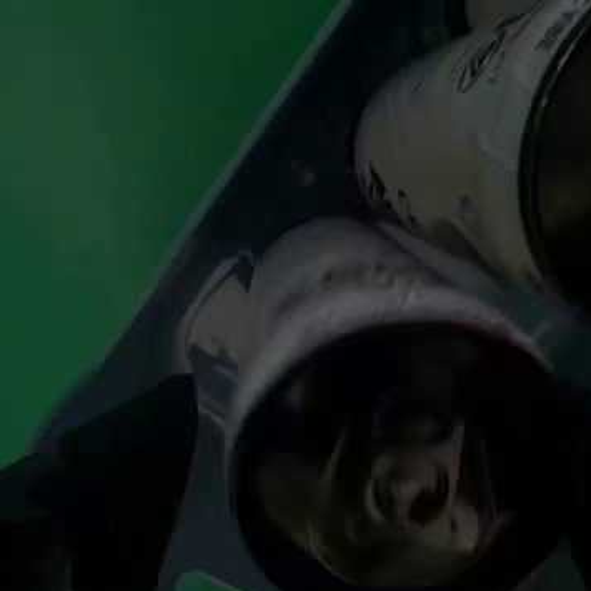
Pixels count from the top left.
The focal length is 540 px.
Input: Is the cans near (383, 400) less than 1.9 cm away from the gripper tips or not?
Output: No
